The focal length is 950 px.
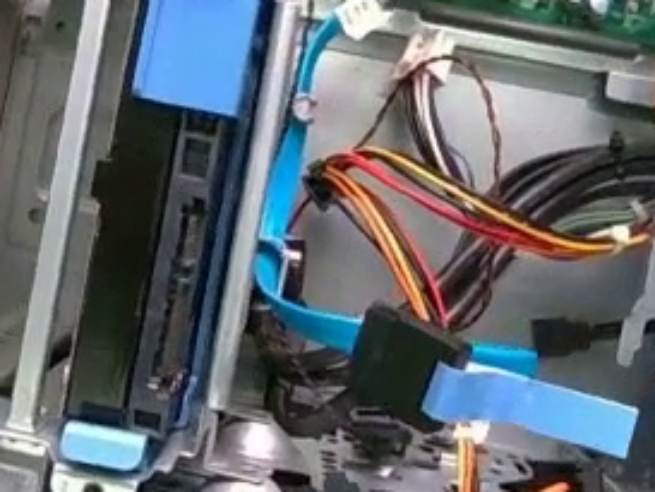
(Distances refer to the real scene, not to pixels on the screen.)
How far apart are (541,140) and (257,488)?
183 millimetres

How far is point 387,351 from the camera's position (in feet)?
0.46

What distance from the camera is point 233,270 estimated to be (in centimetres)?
20.1

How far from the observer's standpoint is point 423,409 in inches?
5.40

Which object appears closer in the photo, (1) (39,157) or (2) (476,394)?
(2) (476,394)

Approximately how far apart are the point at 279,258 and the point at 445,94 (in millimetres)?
110

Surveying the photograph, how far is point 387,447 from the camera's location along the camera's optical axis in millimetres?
290

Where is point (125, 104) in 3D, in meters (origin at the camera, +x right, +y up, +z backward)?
(-0.041, 0.029, -0.191)

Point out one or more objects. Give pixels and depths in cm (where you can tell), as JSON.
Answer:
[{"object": "flat blue cable", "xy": [543, 399]}, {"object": "disk", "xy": [161, 250], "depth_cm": 19.4}]

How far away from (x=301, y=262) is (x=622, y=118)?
129 millimetres

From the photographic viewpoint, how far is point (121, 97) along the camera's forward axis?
191mm

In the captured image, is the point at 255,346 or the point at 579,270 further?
the point at 579,270

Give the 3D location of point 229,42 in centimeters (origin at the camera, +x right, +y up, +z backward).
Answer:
(-2.0, 4.1, -18.7)

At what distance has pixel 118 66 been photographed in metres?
0.20

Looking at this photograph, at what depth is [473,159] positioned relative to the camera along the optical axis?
34.0cm

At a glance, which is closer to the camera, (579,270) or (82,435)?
(82,435)

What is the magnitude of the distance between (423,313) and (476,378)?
0.13 m

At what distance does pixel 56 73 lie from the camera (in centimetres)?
33.8
